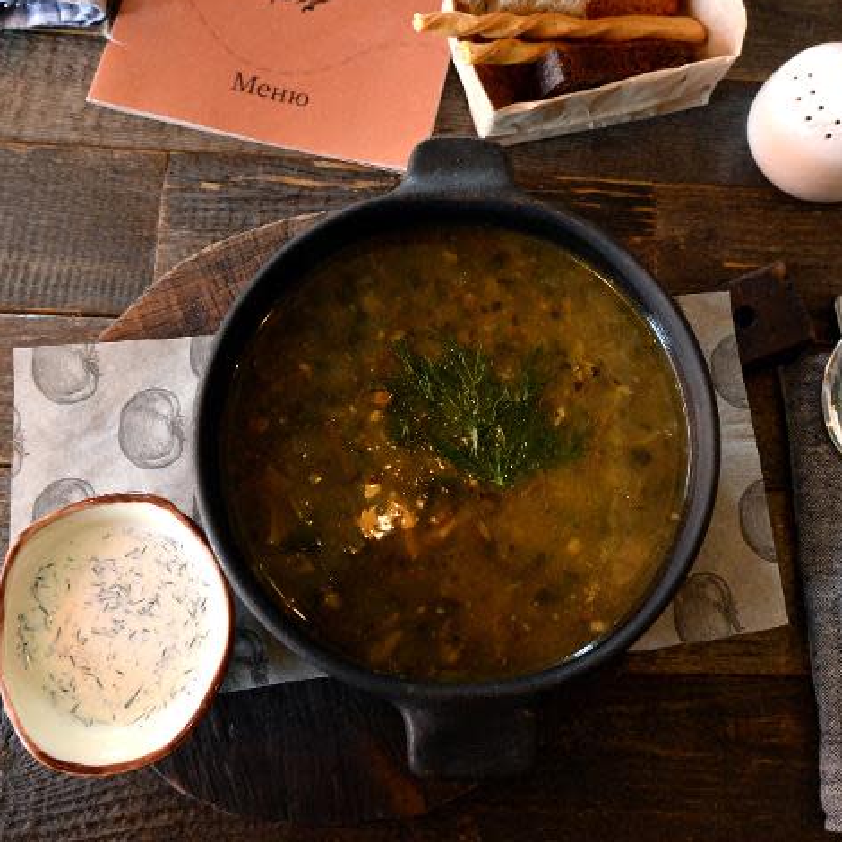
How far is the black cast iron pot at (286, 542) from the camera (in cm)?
51.3
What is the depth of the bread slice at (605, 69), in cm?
60.7
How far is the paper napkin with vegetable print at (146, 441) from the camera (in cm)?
56.4
